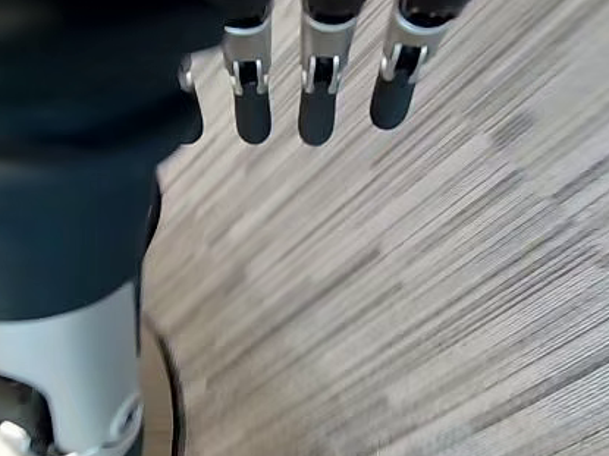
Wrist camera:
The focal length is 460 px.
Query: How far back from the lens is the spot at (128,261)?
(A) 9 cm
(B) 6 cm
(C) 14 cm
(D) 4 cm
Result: B
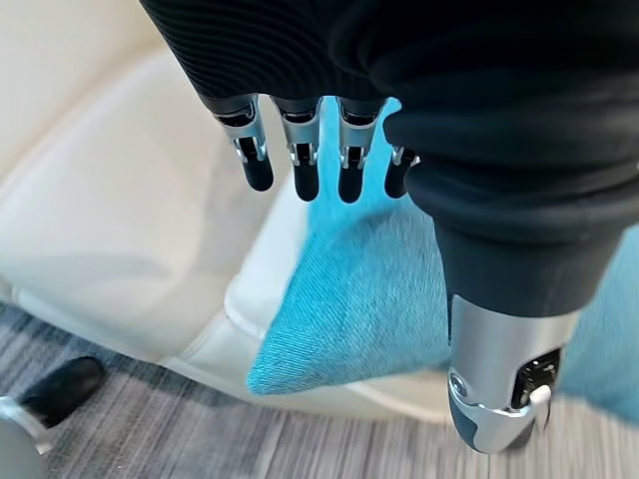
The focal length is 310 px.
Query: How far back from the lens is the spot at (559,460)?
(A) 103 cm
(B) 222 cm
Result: A
